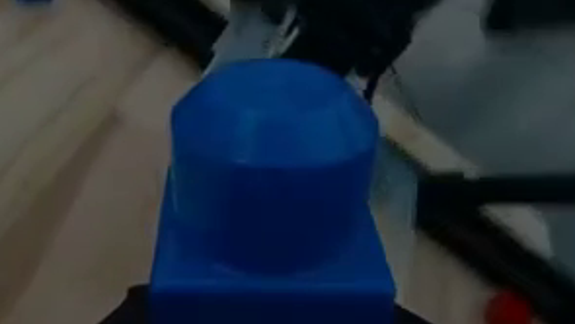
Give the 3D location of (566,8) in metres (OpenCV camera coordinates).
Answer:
(0.065, -0.036, 0.161)

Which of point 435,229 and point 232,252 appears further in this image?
point 435,229

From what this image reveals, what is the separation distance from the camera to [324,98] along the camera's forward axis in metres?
0.08

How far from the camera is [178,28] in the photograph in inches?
21.75

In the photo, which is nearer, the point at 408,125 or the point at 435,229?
the point at 435,229

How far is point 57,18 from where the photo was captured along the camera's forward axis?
1.590ft

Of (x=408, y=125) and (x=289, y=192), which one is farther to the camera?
(x=408, y=125)

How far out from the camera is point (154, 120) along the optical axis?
0.48m

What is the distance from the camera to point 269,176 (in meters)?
0.07

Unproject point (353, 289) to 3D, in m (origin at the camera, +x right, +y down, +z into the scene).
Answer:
(0.008, 0.016, 0.080)

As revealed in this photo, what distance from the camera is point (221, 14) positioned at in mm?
596

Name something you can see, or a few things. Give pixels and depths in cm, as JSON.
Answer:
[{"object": "blue block", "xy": [269, 256], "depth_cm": 7.9}]

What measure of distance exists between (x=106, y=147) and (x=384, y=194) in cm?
22.0

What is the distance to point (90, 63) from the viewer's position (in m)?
0.47

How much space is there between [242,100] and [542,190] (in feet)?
1.76

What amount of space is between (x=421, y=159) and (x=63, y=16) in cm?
37.9

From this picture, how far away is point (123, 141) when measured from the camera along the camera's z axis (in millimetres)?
441

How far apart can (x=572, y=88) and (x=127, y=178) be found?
13.649 feet
